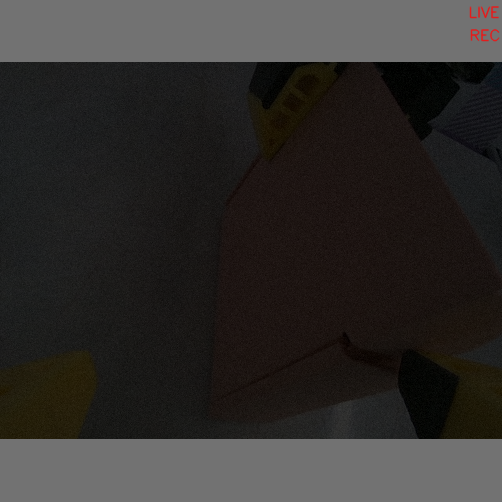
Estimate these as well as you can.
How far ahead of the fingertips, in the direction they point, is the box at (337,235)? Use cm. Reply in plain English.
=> I'd say 3.5 centimeters.
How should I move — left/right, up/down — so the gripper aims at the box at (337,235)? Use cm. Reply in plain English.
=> 3.2 centimeters to the right and 2.9 centimeters up in the tool frame.
